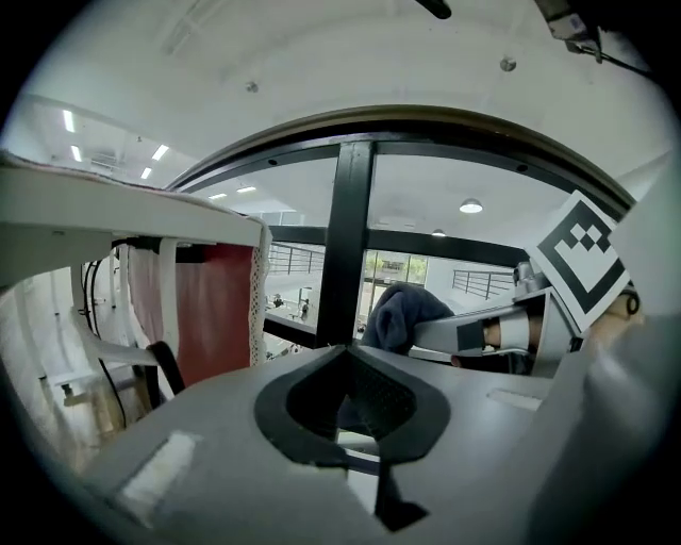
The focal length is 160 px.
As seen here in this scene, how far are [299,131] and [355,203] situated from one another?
0.202 metres

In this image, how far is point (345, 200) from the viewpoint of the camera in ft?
0.792

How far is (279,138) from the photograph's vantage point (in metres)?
0.275

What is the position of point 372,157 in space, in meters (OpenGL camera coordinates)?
(0.049, 0.178, -0.229)

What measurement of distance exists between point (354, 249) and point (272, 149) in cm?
29.4

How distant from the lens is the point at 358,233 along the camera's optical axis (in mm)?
237

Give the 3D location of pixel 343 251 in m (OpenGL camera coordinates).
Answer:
(0.001, 0.023, -0.244)

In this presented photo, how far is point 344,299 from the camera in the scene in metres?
0.245

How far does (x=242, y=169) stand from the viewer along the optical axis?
13.81 inches

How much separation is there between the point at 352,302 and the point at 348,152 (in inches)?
9.73

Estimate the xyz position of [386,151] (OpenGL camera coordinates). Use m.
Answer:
(0.081, 0.212, -0.255)

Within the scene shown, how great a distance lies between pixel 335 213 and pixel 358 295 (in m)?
0.132

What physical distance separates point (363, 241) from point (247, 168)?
37.0 cm

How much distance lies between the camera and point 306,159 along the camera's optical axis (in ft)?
1.001

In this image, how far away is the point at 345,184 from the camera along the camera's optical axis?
0.241 meters

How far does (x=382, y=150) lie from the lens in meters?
0.252

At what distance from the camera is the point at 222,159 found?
0.345 metres
